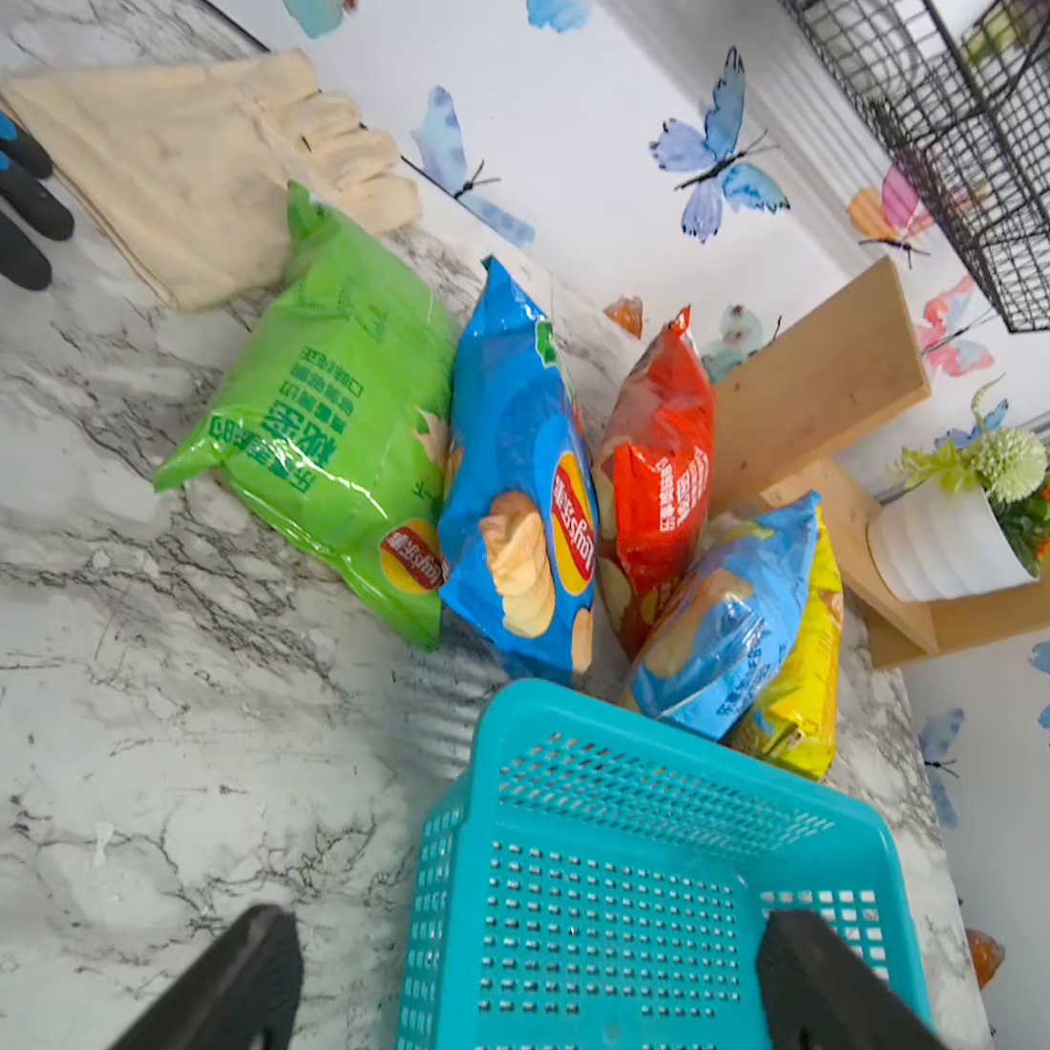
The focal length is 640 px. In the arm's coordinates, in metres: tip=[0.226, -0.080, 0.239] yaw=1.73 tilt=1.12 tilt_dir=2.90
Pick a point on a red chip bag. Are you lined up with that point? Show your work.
Red chip bag: at (656, 445)
Going straight down, the gripper lands at: (158, 949)
Error right in the image ~ 0.191 m
Error up in the image ~ 0.258 m
Image right, in the arm's axes = (cos(yaw), sin(yaw)) = (cos(1.73), sin(1.73)) = (-0.159, 0.987)
Image up, in the arm's axes = (-sin(yaw), cos(yaw)) = (-0.987, -0.159)
Move = error right * image right + error up * image up = 0.191 * (-0.159, 0.987) + 0.258 * (-0.987, -0.159) = (-0.285, 0.147) m
Goal = tip + move = (0.226, -0.080) + (-0.285, 0.147) = (-0.059, 0.067) m
Distance to move = sqrt((-0.285)**2 + 0.147**2) = 0.321 m
Lined up (within 0.02 m)? 0.321 >= 0.02, so no
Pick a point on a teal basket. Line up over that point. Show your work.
Teal basket: at (618, 846)
Going straight down, the gripper lands at: (158, 949)
Error right in the image ~ 0.249 m
Error up in the image ~ 0.055 m
Image right, in the arm's axes = (cos(yaw), sin(yaw)) = (cos(1.73), sin(1.73)) = (-0.159, 0.987)
Image up, in the arm's axes = (-sin(yaw), cos(yaw)) = (-0.987, -0.159)
Move = error right * image right + error up * image up = 0.249 * (-0.159, 0.987) + 0.055 * (-0.987, -0.159) = (-0.094, 0.237) m
Goal = tip + move = (0.226, -0.080) + (-0.094, 0.237) = (0.132, 0.157) m
Distance to move = sqrt((-0.094)**2 + 0.237**2) = 0.255 m
Lined up before the move (within 0.02 m)? 0.255 >= 0.02, so no
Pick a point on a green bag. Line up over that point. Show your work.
Green bag: at (325, 429)
Going straight down, the gripper lands at: (158, 949)
Error right in the image ~ 0.003 m
Error up in the image ~ 0.196 m
Image right, in the arm's axes = (cos(yaw), sin(yaw)) = (cos(1.73), sin(1.73)) = (-0.159, 0.987)
Image up, in the arm's axes = (-sin(yaw), cos(yaw)) = (-0.987, -0.159)
Move = error right * image right + error up * image up = 0.003 * (-0.159, 0.987) + 0.196 * (-0.987, -0.159) = (-0.194, -0.028) m
Goal = tip + move = (0.226, -0.080) + (-0.194, -0.028) = (0.032, -0.108) m
Distance to move = sqrt((-0.194)**2 + (-0.028)**2) = 0.196 m
Lined up before the move (within 0.02 m)? 0.196 >= 0.02, so no
